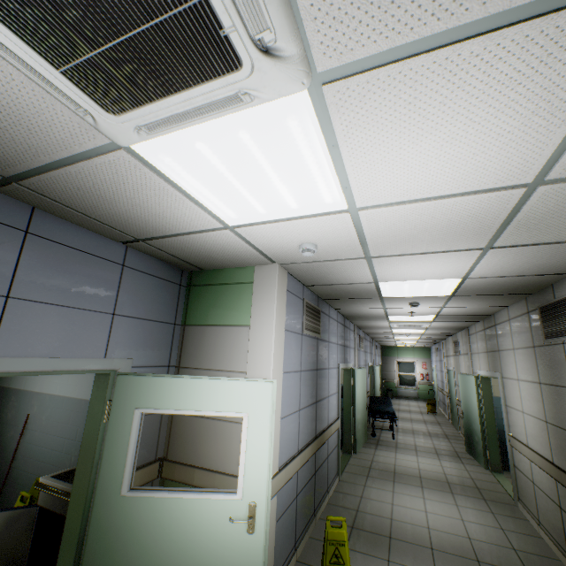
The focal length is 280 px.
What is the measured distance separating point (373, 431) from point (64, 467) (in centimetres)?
797

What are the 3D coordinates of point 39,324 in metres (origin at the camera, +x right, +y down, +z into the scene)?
(-1.84, 0.31, 2.13)

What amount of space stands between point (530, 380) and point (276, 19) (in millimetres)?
5415

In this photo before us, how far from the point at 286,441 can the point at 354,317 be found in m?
4.14

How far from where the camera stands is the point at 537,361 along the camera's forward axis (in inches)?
154

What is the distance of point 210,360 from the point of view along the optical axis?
324 centimetres

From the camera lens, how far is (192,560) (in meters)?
2.28

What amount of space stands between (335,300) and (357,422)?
423cm

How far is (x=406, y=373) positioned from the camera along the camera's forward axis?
724 inches

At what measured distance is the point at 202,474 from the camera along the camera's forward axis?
2.87m

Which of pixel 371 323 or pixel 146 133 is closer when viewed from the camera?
pixel 146 133

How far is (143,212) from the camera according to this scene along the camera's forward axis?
7.02 feet

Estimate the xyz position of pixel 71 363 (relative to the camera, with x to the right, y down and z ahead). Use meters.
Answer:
(-1.72, 0.66, 2.30)

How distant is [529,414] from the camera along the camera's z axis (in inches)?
167

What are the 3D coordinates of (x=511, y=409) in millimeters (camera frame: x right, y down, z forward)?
(3989, 2214, 4938)

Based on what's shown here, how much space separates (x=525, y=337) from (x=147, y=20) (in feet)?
18.1

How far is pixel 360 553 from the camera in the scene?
3473 mm

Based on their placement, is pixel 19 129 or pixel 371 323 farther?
pixel 371 323

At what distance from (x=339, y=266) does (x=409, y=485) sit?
4.99 meters

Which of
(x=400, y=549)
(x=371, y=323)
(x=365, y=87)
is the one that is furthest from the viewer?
(x=371, y=323)

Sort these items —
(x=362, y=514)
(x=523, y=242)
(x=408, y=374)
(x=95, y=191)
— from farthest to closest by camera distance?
(x=408, y=374)
(x=362, y=514)
(x=523, y=242)
(x=95, y=191)

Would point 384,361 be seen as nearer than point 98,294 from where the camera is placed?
No

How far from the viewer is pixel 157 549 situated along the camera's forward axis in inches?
90.0
